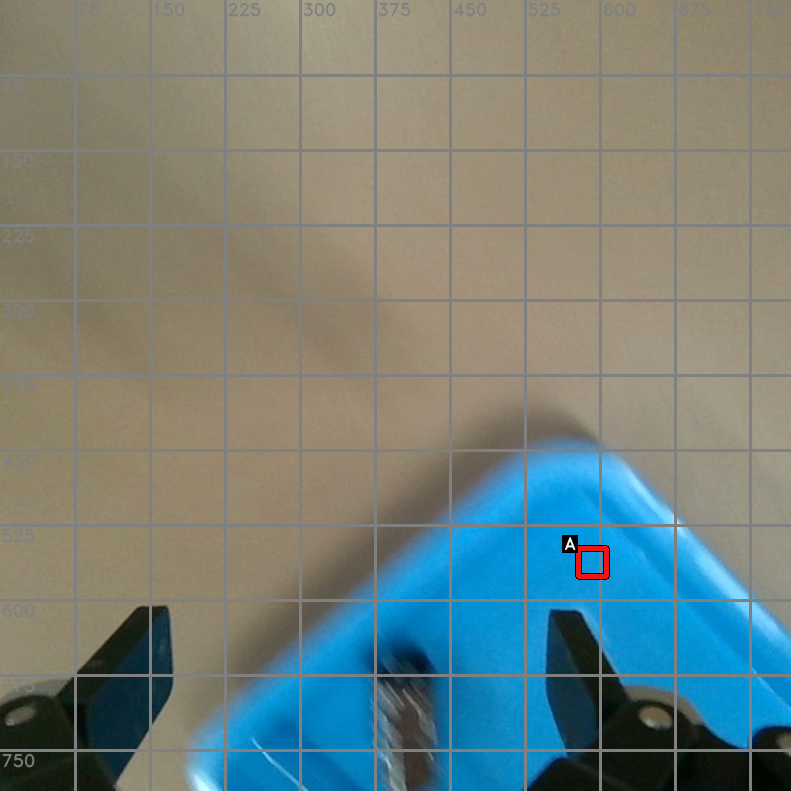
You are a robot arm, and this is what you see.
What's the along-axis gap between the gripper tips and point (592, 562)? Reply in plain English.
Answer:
Depth-wise, along the approach, point (592, 562) lies in front of the fingers by 12.7 cm.
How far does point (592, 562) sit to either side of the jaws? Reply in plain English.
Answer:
The arm's lateral step to align the jaws with point (592, 562) is 9.9 cm to the right.
